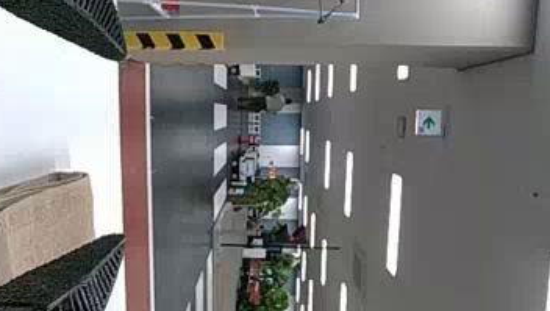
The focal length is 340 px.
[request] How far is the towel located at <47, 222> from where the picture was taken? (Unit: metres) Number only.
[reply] 0.371
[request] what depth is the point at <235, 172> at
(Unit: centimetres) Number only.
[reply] 995.7
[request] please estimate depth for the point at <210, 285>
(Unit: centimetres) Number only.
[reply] 639.5
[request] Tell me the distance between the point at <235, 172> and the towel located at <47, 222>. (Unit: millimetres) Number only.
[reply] 9640
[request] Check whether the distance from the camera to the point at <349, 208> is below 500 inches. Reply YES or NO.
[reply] YES
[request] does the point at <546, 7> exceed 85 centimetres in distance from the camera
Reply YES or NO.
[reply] YES
